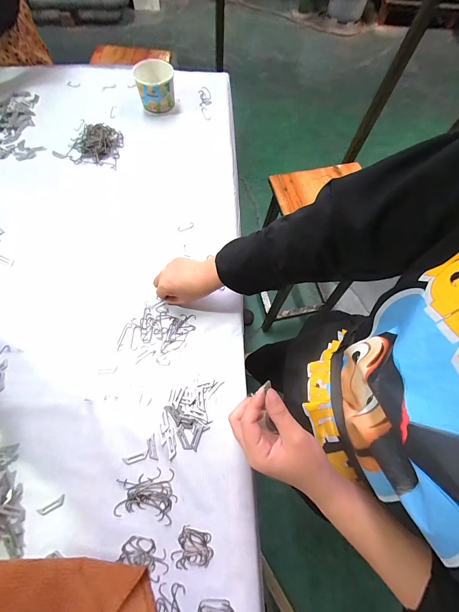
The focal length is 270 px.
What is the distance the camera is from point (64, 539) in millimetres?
357

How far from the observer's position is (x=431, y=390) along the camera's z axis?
17.7 centimetres

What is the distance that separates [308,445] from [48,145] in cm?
79.3

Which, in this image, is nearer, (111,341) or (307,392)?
(307,392)

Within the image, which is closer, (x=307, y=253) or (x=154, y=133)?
(x=307, y=253)

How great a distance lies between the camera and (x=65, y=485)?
1.238 feet

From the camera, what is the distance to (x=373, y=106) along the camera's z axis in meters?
0.883

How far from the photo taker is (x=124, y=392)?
0.425 metres

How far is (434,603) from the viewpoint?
0.220m

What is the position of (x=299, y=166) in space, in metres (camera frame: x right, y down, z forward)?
(0.442, -0.878, 1.732)

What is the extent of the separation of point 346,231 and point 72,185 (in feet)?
1.900

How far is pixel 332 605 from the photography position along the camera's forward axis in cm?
93.1

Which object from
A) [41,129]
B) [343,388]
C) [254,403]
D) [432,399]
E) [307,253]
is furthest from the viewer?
[41,129]

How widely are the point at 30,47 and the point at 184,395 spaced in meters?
1.043

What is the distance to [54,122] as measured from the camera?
659mm

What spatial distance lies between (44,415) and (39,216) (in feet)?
1.272

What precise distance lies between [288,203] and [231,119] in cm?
25.9

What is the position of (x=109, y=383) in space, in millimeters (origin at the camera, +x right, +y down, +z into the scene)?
(-188, 122, 430)

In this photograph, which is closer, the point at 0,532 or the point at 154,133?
the point at 0,532

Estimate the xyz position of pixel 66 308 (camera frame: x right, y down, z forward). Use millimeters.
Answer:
(-285, 4, 478)

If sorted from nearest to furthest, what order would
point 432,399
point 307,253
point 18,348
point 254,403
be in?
1. point 432,399
2. point 254,403
3. point 307,253
4. point 18,348

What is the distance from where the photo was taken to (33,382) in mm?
430

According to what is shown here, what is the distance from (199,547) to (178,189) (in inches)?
26.27
